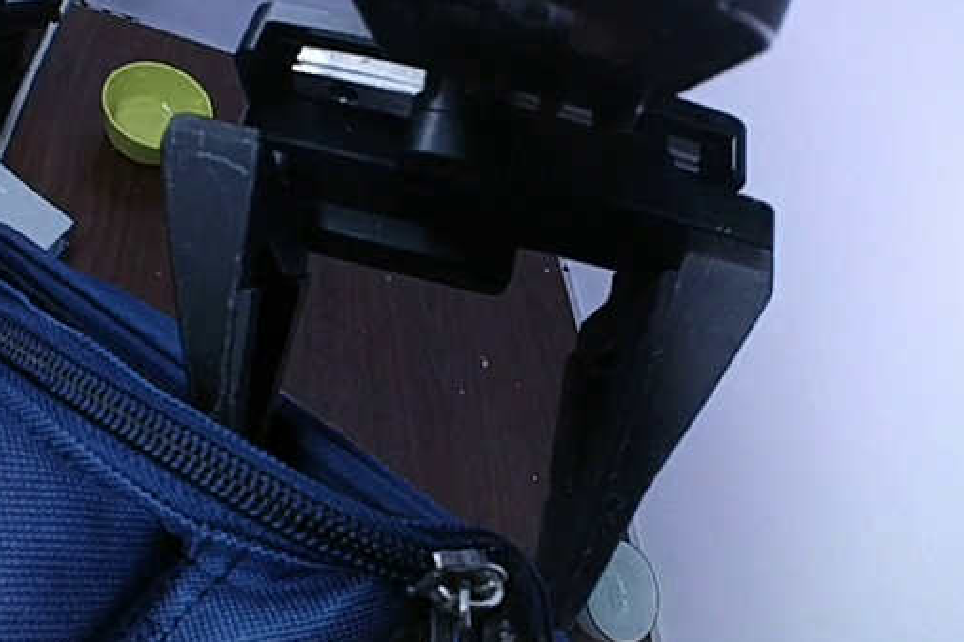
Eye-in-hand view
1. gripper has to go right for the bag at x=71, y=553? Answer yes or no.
no
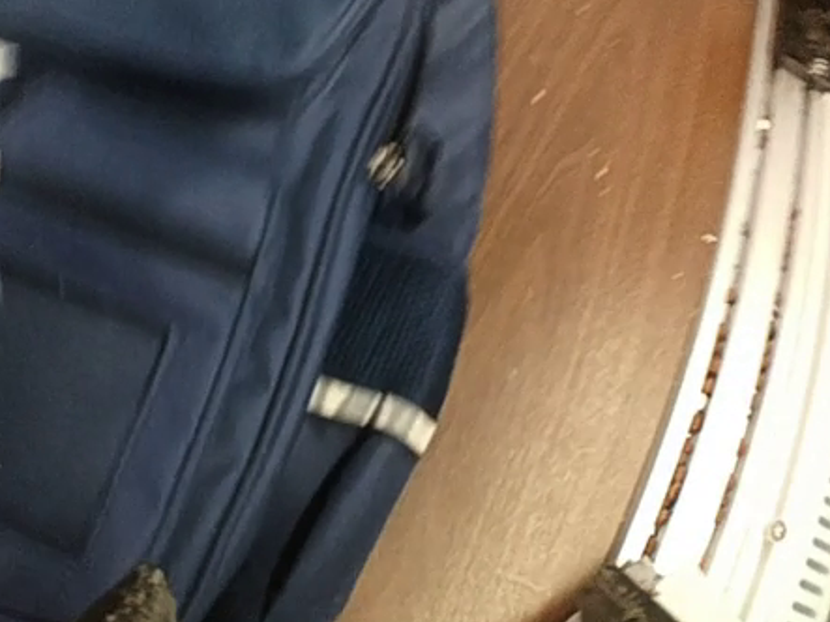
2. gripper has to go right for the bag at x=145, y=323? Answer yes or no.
no
